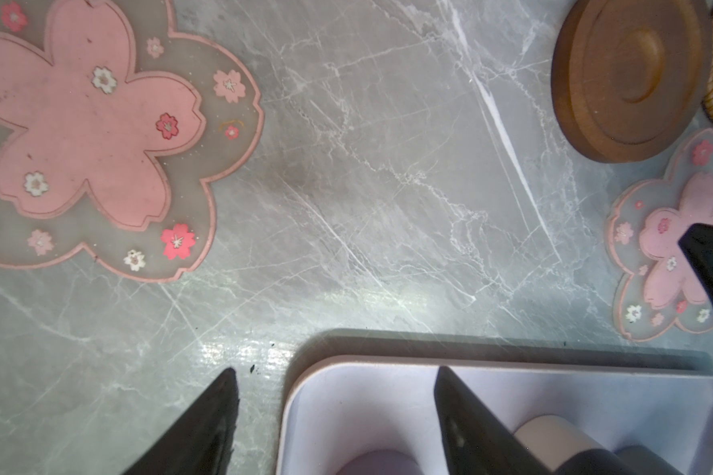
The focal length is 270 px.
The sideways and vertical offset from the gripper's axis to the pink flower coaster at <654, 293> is 0.25 meters right and 0.05 meters down.
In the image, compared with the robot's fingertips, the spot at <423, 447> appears lower.
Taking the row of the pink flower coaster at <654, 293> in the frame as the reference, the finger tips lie below it.
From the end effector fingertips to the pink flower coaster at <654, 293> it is 0.27 meters.
